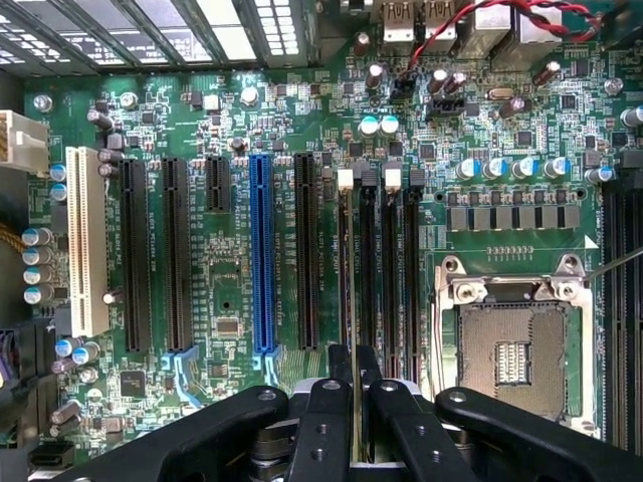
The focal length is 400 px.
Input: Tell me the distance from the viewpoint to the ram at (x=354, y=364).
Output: 5.6 inches
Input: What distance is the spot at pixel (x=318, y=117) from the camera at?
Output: 7.4 inches
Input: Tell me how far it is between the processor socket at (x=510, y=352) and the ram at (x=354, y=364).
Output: 3.5 inches
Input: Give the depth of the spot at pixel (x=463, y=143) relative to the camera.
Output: 7.3 inches
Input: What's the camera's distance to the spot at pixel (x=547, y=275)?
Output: 7.2 inches
